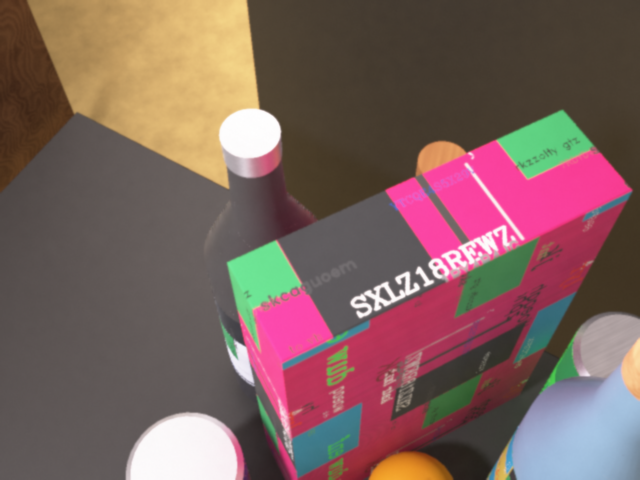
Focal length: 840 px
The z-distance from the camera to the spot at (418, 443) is 62 cm.
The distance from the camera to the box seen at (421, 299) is 39 cm.
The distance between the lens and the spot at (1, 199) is 76 cm.
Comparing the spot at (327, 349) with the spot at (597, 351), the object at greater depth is the spot at (597, 351).
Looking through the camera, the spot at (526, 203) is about 41 cm away.
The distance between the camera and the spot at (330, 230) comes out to 40 cm.
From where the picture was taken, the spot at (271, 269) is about 39 cm away.
